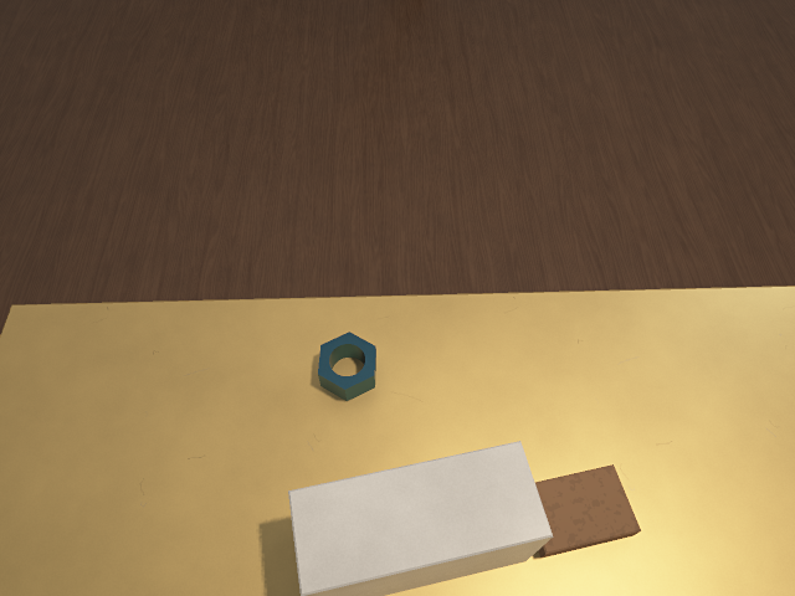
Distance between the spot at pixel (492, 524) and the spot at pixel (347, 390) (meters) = 0.12
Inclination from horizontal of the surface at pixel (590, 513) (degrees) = 0
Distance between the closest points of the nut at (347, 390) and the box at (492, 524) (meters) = 0.06
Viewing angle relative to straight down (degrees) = 33
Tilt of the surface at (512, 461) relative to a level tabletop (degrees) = 0
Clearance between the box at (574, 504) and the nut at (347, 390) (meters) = 0.10
